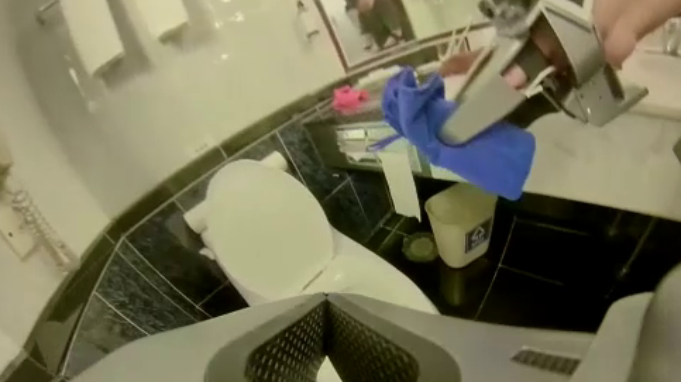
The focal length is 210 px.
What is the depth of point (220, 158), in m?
0.722
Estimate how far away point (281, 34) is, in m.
0.762
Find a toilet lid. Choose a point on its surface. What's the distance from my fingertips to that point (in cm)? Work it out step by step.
Where the fingertips would meet: pixel (340, 286), depth ≈ 11.0 cm
Toilet lid: pixel (267, 226), depth ≈ 62.5 cm
Ahead = object depth − fingertip depth = 62.5 − 11.0 = 51.5 cm
Right of the fingertips ≈ -18.4 cm
Down from the fingertips ≈ 6.0 cm
Distance = √(ahead² + right² + down²) = √(51.5² + (-18.4)² + 6.0²) = 55.0 cm
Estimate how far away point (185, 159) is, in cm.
65.0
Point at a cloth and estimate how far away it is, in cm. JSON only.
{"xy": [495, 161], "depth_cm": 14.5}
